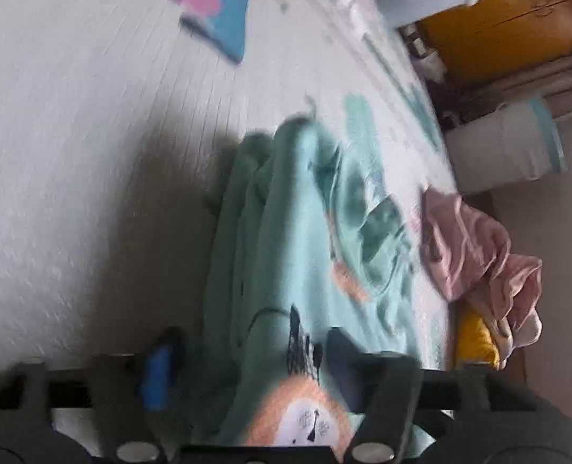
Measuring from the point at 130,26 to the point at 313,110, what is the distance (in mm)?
218

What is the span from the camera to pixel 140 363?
9.8cm

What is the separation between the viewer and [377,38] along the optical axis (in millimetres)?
864

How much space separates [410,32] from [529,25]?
25.89 inches

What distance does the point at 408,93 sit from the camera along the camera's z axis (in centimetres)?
95.0

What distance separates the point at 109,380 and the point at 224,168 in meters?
0.170

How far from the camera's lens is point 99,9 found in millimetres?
181

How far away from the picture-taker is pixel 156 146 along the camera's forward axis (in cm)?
19.4

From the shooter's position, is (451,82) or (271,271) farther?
(451,82)

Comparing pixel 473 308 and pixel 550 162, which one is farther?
pixel 550 162

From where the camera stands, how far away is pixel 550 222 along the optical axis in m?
1.460

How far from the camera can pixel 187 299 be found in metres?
0.183

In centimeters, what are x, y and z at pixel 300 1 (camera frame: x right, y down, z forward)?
(2.4, -31.0, 47.2)

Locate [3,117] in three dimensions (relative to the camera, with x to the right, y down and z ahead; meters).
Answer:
(-0.111, -0.047, 0.124)

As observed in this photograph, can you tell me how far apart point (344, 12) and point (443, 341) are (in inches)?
23.99

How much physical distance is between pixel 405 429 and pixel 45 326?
0.400 feet

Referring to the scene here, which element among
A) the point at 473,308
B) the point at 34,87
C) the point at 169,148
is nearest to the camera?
the point at 34,87

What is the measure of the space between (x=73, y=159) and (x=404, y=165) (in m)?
0.574

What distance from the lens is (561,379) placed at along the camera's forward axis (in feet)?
3.999

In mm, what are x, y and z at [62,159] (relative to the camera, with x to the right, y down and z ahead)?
(-92, -31, 145)

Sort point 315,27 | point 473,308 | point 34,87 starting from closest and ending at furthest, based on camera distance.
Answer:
point 34,87 < point 315,27 < point 473,308

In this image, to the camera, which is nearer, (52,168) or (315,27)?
(52,168)

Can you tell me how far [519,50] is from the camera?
146.6 centimetres
